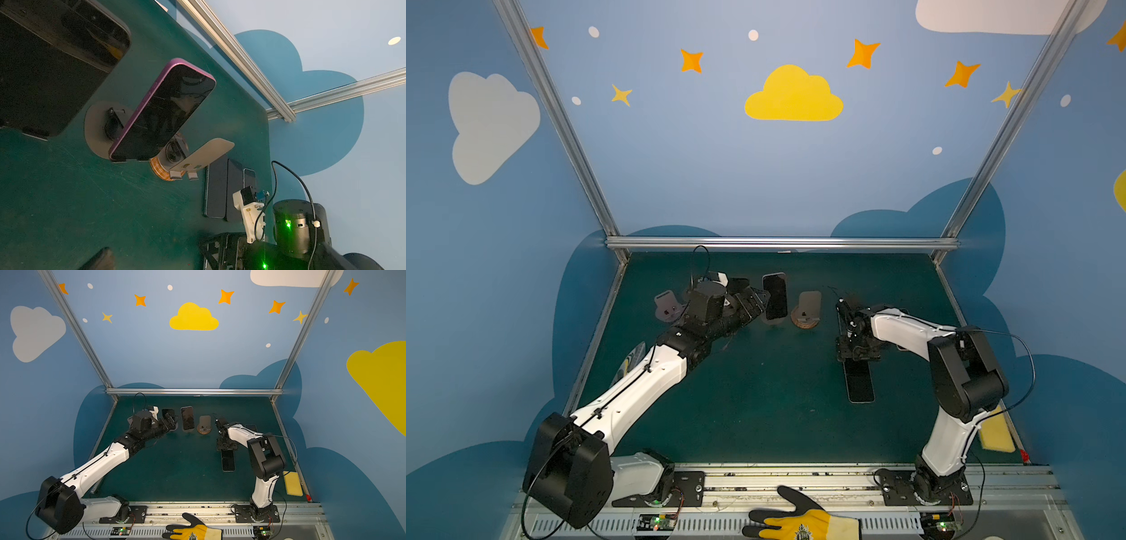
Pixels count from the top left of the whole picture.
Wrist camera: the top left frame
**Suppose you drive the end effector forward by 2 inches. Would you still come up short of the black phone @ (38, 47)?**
yep

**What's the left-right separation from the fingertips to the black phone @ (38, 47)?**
For the black phone @ (38, 47): 11.8 centimeters left.

